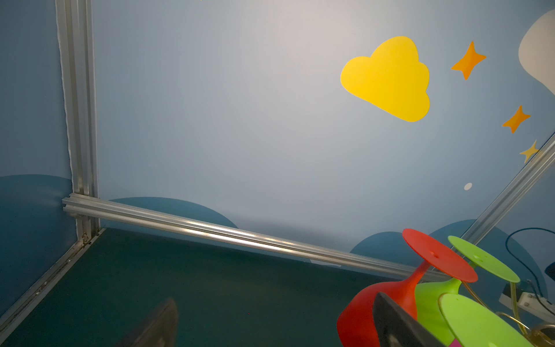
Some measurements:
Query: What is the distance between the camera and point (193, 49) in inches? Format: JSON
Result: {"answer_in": 14.2}
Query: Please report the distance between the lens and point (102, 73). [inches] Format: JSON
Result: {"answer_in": 14.1}
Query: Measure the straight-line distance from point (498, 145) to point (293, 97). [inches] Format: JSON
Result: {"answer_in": 24.1}
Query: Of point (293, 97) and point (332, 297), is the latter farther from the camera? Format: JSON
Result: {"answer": true}
